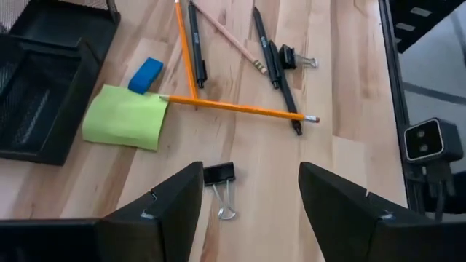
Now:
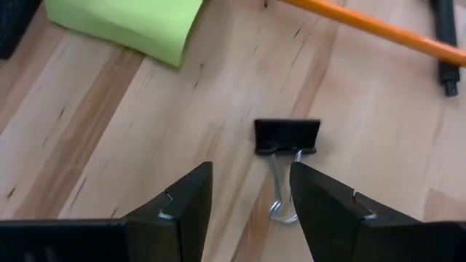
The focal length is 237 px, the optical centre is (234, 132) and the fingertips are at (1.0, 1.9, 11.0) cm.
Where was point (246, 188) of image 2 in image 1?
[203, 206]
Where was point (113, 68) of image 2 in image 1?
[120, 158]
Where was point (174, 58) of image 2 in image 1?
[154, 146]
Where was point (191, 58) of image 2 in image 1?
[162, 144]
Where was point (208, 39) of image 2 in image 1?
[169, 131]
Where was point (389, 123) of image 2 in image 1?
[273, 155]
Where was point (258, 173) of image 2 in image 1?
[208, 196]
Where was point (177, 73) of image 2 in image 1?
[156, 153]
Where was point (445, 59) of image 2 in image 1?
[292, 118]
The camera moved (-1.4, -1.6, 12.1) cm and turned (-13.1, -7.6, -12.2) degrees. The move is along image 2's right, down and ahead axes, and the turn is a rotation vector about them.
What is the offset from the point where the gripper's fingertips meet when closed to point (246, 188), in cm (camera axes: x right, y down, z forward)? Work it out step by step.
Match in image 1: (203, 206)
Lens distortion: small
With the camera's turn undone = (203, 206) rotated by (13.1, 7.6, 12.2) degrees = (227, 145)
Disparity in y = 145 − 188 = -43 px
Pixels from centre = 145 − 132 = 13 px
Depth = (focal length × move down − pixels from centre × move ahead) ÷ disparity = (237 × (-1.6) − 13 × 12.1) ÷ (-43) = (-379.2 − 157.3) ÷ (-43) = -536.5 ÷ (-43) = 12.5 cm
Right of the camera = (x − centre x) × depth ÷ focal length = (246 − 234) × 12.5 ÷ 237 = 0.6 cm
Down from the camera = (y − centre y) × depth ÷ focal length = (188 − 132) × 12.5 ÷ 237 = 3.0 cm
From the fingertips = (right, down, depth) − fingertips = (0.6, 3.0, 12.5) − (1.0, 1.9, 11.0) = (-0.4, 1.1, 1.5) cm
Between the fingers? maybe
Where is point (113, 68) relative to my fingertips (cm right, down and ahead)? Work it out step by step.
Match in image 1: (120, 158)
Lens distortion: small
With the camera's turn undone = (120, 158) rotated by (13.1, 7.6, 12.2) degrees = (158, 83)
Disparity in x = 158 − 113 = 45 px
Pixels from centre = 158 − 234 = -76 px
Depth = (focal length × move right − pixels from centre × move ahead) ÷ disparity = (237 × (-1.4) − (-76) × 12.1) ÷ 45 = (-331.8 − (-919.6)) ÷ 45 = 587.8 ÷ 45 = 13.1 cm
Right of the camera = (x − centre x) × depth ÷ focal length = (113 − 234) × 13.1 ÷ 237 = -6.7 cm
Down from the camera = (y − centre y) × depth ÷ focal length = (68 − 132) × 13.1 ÷ 237 = -3.5 cm
From the fingertips = (right, down, depth) − fingertips = (-6.7, -3.5, 13.1) − (1.0, 1.9, 11.0) = (-7.7, -5.4, 2.1) cm
Between the fingers? no
